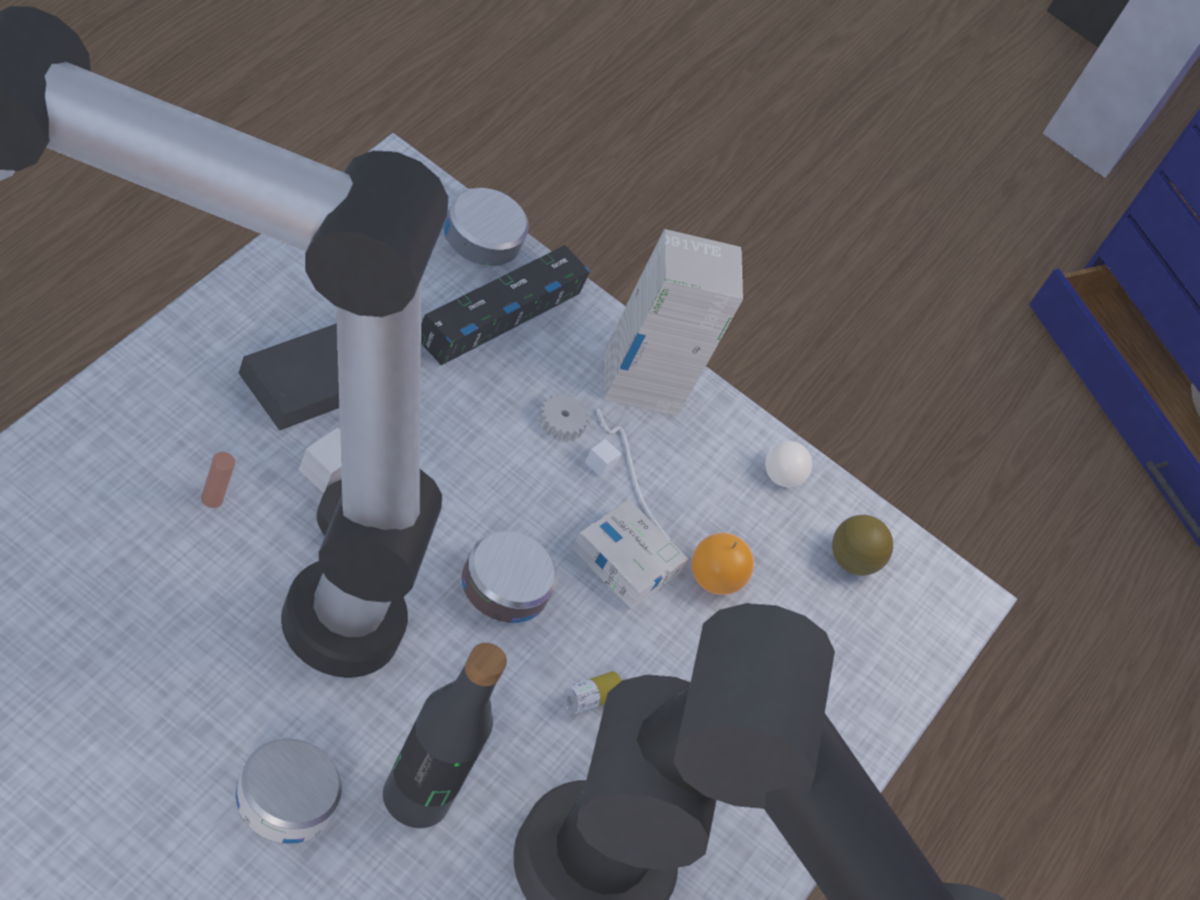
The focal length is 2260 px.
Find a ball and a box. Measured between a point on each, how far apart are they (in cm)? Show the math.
Ball: pixel (788, 464), depth ≈ 226.1 cm
Box: pixel (672, 322), depth ≈ 219.4 cm
Gap across the image ≈ 18.2 cm
Depth gap = 226.1 − 219.4 = 6.7 cm
Straight-line distance = √(gap across the image² + depth gap²) = √(18.2² + 6.7²) = 19.4 cm
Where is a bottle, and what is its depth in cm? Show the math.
Position in the image: (445, 742)
Edge pixels: (417, 717), (480, 751)
Apparent size = √((480 − 417)² + (751 − 717)²) = 72 px
Real size ≈ 5.8 cm
Depth = focal length × real size ÷ apparent size = 2260 × 5.8 ÷ 72 = 182.1 cm
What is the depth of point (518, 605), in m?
2.063
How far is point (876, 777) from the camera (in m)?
2.115
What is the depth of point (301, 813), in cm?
186.5
